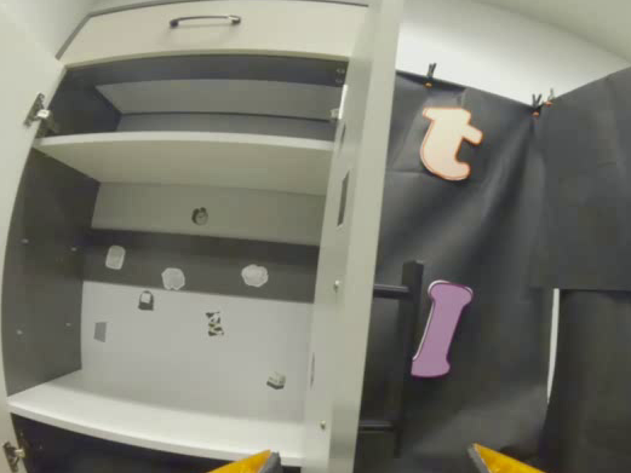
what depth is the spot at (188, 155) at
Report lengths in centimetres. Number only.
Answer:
53.0
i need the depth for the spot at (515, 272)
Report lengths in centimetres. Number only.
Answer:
102.4
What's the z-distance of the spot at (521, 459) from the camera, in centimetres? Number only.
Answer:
85.9
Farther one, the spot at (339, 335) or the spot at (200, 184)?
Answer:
spot at (200, 184)
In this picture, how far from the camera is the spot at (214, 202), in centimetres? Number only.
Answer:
72.8
